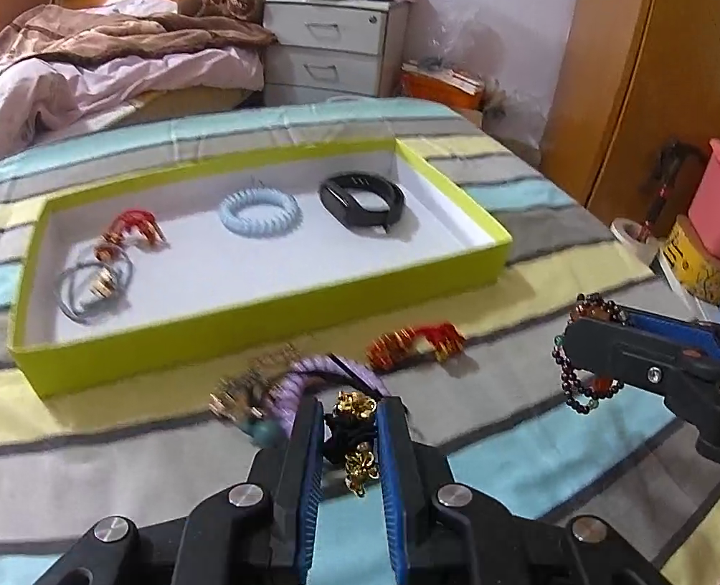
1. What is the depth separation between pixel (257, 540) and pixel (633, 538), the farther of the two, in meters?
0.076 m
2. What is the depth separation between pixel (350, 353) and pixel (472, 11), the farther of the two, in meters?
1.156 m
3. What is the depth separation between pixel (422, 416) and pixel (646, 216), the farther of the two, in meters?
0.700 m
